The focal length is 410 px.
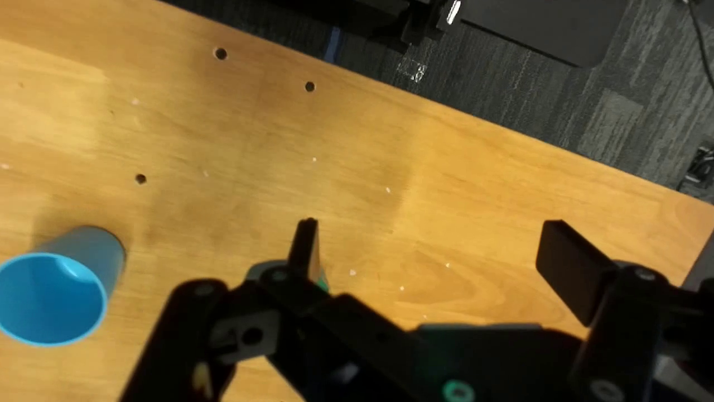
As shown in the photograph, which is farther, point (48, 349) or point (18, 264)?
point (48, 349)

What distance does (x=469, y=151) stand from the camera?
43.9cm

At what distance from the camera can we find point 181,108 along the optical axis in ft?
1.224

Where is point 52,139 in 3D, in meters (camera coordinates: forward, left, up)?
(0.359, 0.269, 0.056)

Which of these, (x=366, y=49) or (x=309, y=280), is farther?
(x=366, y=49)

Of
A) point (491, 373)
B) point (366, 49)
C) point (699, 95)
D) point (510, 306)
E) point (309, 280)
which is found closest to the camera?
point (491, 373)

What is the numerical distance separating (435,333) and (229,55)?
0.348 meters

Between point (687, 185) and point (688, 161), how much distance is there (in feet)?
0.268

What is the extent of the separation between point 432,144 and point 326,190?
0.121 m

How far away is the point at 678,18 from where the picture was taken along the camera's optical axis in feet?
4.225

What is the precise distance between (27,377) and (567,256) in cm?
50.4

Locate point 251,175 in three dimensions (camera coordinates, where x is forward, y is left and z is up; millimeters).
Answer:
(400, 106, 27)

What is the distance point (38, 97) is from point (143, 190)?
11.0 cm

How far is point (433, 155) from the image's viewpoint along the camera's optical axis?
43.2cm

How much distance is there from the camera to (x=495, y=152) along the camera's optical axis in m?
0.445

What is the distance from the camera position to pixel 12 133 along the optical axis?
1.156 ft

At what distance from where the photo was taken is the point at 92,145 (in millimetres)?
367

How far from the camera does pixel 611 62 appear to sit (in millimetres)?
1269

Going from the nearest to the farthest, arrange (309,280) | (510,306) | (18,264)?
1. (309,280)
2. (18,264)
3. (510,306)

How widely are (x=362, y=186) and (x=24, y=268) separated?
299 millimetres

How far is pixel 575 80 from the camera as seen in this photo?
125.6 centimetres

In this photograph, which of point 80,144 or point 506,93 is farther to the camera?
point 506,93

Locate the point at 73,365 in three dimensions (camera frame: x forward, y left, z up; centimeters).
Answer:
(41.2, 28.8, -16.4)
